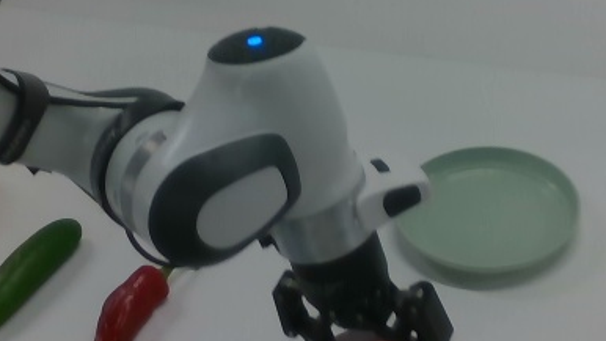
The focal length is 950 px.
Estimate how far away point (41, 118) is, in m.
0.671
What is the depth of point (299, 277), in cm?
75.3
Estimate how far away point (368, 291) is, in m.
0.749
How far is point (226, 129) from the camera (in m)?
0.638
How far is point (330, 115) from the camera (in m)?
0.676
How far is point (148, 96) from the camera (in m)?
0.725
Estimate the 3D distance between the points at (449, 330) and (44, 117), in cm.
36.8
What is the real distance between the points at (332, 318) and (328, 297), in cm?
5.0
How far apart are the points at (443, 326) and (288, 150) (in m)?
0.230
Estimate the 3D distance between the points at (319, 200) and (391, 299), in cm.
13.1
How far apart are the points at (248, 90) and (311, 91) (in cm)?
4.7
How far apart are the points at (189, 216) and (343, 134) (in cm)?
13.7
